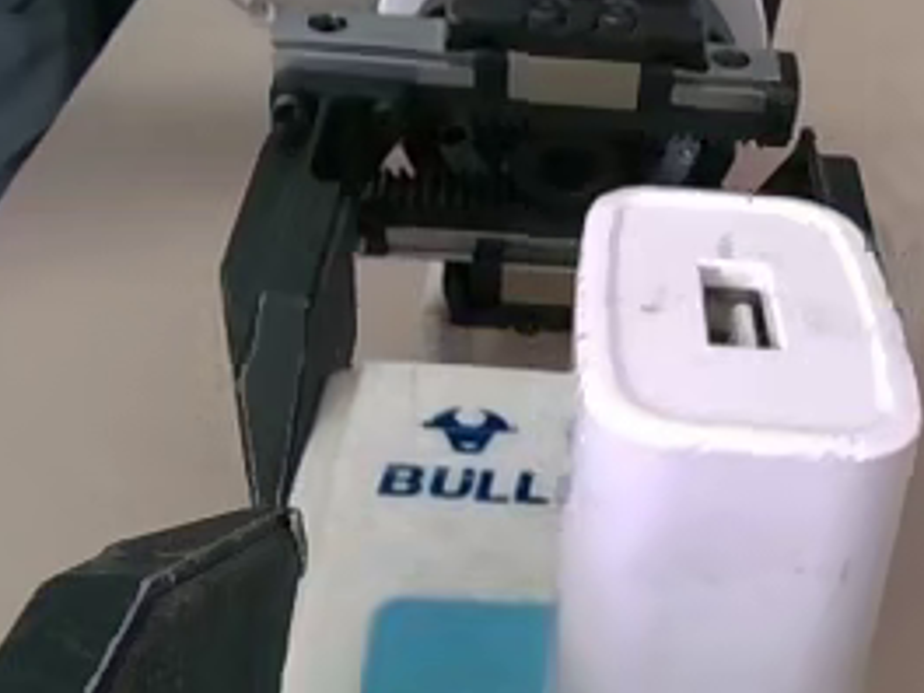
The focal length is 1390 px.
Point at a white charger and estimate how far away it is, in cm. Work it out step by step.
Pixel: (747, 435)
Edges: (560, 544), (888, 573)
Apparent span = √((888 - 560)² + (573 - 544)²) = 329 px
True span ≈ 2.3 cm
Depth = focal length · true span / apparent span = 1390 · 2.3 / 329 = 9.7 cm
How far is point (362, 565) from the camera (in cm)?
14.8
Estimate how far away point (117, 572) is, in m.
0.078
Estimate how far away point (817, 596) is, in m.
0.096
